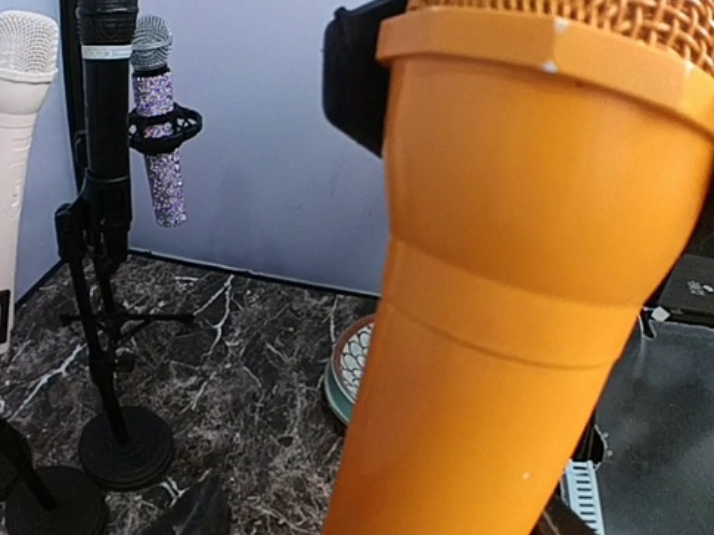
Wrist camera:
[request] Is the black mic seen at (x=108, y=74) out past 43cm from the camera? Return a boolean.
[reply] false
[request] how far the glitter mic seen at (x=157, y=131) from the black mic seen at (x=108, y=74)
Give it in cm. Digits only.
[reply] 18.0
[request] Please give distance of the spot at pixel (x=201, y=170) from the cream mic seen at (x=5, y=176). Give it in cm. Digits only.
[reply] 57.3
